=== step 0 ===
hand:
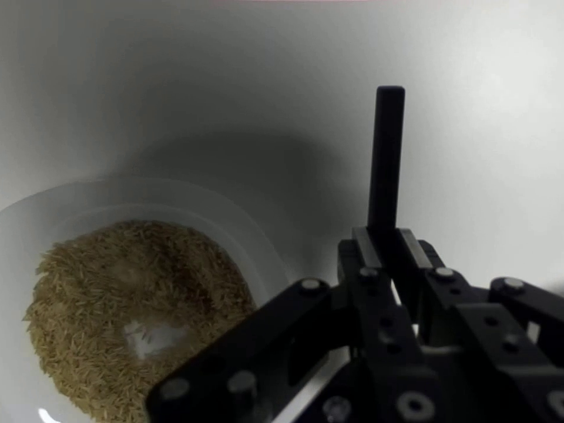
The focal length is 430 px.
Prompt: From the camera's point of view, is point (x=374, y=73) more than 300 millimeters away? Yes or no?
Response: no

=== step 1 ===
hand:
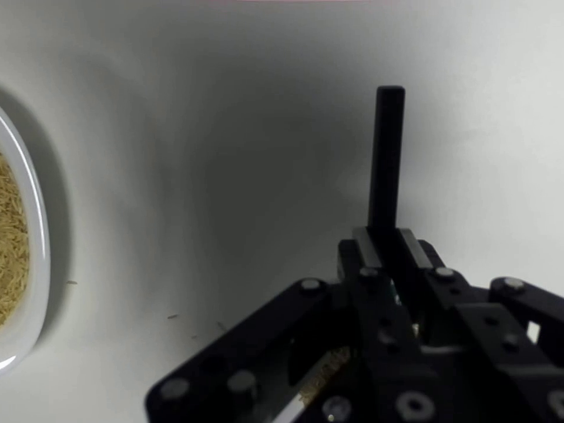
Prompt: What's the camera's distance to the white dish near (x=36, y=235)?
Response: Estimated at 287 millimeters.

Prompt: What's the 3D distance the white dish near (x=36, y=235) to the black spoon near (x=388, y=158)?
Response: Best guess: 237 millimeters.

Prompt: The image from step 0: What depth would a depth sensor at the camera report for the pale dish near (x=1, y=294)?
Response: 301 millimeters from the camera.

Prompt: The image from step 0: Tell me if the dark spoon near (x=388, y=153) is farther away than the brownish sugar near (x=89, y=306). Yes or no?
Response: no

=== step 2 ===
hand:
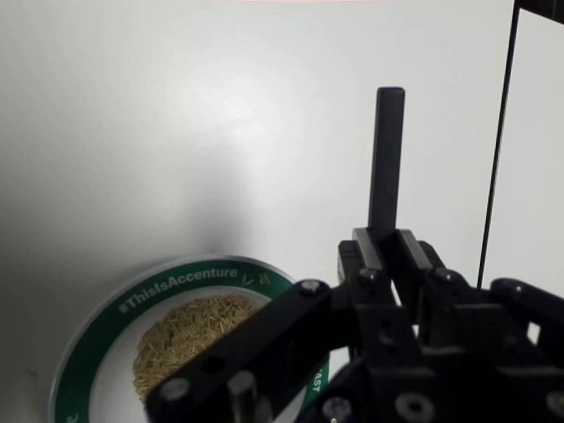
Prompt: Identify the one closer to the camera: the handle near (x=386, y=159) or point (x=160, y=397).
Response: Point (x=160, y=397), I think.

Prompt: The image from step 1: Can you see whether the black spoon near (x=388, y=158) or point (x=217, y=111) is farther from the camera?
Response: point (x=217, y=111)

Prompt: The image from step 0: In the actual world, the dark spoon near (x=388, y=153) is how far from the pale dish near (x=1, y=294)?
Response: That's roughly 279 millimeters.

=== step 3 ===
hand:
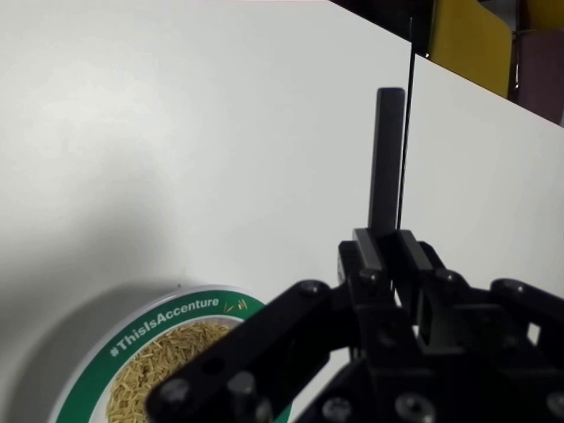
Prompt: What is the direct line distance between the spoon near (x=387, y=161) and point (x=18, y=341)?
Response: My estimate is 231 millimeters.

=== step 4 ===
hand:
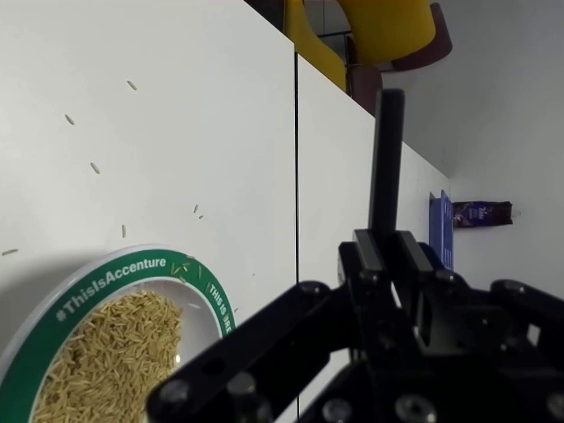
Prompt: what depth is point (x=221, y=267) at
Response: 388 millimeters from the camera.

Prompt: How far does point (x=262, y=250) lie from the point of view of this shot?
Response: It's about 449 millimeters away.

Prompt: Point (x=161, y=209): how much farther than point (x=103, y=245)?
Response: Looks like 44 millimeters.

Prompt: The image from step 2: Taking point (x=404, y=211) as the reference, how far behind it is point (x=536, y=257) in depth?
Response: By about 69 millimeters.

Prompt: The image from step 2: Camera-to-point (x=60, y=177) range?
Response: Around 267 millimeters.

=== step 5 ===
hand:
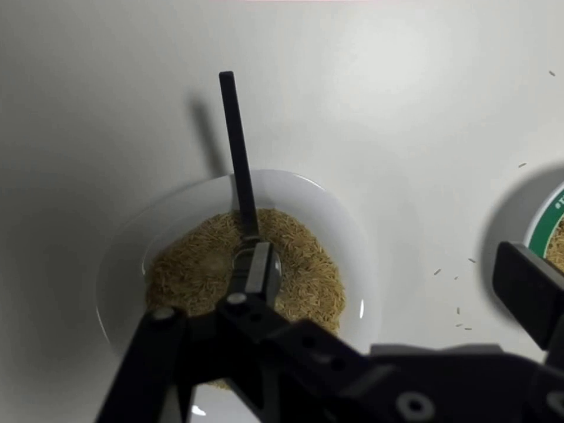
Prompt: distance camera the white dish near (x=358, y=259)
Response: About 359 millimeters from the camera.

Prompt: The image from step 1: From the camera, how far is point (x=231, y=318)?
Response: I'd say 300 millimeters.

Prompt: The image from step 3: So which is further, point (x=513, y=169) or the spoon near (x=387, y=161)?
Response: Probably point (x=513, y=169).

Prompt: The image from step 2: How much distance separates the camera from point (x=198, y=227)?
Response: About 300 millimeters.

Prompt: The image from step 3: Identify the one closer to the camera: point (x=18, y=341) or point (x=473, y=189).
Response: Point (x=18, y=341), I think.

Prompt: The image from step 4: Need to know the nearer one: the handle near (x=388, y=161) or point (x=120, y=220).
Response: That would be the handle near (x=388, y=161).

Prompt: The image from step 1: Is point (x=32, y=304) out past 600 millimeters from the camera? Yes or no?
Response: no

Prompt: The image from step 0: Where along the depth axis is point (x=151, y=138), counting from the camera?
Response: That's 281 millimeters.

